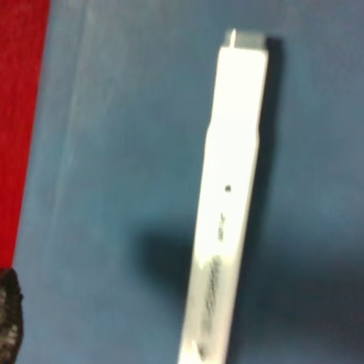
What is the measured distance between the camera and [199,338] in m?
0.158

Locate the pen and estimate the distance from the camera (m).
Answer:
(230, 197), 0.142 m

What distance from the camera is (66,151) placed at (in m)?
0.161

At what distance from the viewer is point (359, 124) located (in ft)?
0.474

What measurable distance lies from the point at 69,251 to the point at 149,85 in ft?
0.230

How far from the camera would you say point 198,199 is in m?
0.159

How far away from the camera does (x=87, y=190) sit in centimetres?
16.3

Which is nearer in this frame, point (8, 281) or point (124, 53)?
point (8, 281)

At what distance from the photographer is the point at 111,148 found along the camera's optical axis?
15.8 cm

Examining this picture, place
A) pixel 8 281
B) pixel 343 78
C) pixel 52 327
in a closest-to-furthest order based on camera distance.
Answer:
pixel 8 281 → pixel 343 78 → pixel 52 327

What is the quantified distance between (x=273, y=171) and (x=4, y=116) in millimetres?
96

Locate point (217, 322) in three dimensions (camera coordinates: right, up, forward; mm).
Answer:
(12, -48, 155)

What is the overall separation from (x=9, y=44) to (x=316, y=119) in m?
0.105

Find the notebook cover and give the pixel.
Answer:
(118, 151)

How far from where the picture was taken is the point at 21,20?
15.2cm

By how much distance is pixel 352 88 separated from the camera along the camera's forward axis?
0.142 metres

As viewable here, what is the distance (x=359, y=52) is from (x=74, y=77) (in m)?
0.090

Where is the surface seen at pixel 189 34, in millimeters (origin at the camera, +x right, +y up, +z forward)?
(2, 46, 145)

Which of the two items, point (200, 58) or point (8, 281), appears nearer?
point (8, 281)
